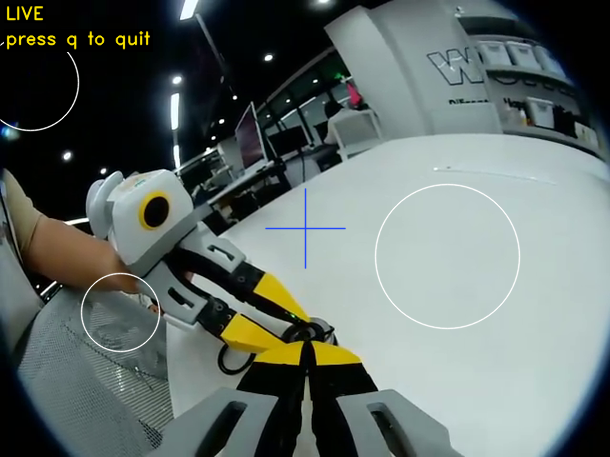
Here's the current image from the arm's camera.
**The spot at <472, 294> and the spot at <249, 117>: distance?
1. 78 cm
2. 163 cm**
1

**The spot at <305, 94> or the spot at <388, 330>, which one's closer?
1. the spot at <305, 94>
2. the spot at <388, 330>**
2

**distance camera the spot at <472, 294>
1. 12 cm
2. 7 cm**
1

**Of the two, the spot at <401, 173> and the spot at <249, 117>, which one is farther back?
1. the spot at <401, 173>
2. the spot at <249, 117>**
2

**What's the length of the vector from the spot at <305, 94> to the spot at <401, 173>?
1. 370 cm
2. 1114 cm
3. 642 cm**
1

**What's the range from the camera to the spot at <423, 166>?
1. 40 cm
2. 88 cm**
1

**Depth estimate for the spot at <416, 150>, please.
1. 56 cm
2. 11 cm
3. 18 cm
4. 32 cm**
1

